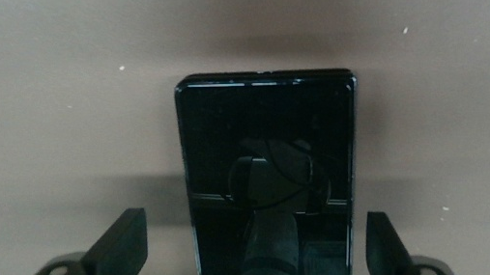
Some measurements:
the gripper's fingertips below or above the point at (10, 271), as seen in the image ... Above.
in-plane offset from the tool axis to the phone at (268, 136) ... Right 0 cm and up 4 cm.
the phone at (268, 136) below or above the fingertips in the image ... Above.
